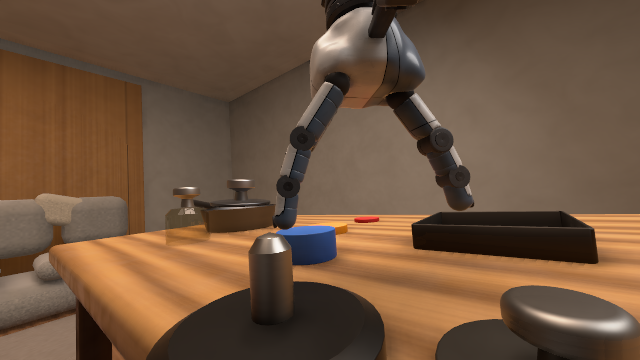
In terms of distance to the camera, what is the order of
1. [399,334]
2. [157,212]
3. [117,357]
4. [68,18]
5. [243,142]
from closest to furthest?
[399,334]
[117,357]
[68,18]
[157,212]
[243,142]

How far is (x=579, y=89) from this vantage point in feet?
6.555

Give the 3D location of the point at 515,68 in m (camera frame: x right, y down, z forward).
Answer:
(1.826, -1.041, 2.253)

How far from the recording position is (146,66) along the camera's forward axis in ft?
12.125

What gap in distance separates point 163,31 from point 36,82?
1778mm

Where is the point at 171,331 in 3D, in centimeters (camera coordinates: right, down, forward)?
(-6.5, 6.7, 10.6)

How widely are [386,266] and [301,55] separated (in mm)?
4010

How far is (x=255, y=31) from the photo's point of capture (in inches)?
121.58

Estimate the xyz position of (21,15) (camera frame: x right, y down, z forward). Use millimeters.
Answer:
(-3205, -1766, 2591)

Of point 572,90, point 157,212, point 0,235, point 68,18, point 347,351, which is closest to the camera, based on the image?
point 347,351

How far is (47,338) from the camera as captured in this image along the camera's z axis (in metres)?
1.652

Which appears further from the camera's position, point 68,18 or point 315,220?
point 68,18

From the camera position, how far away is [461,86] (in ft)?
8.284

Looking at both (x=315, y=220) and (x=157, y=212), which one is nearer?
(x=315, y=220)

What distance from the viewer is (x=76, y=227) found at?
8.585 ft

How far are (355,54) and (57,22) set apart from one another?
4.275 meters

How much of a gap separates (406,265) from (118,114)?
4823 millimetres

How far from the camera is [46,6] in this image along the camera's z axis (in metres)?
2.500

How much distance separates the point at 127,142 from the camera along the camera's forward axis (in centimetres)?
375.0

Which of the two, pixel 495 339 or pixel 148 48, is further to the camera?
pixel 148 48

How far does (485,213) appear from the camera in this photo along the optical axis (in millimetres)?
341

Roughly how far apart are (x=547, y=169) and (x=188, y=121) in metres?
5.192

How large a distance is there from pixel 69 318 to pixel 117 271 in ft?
8.710
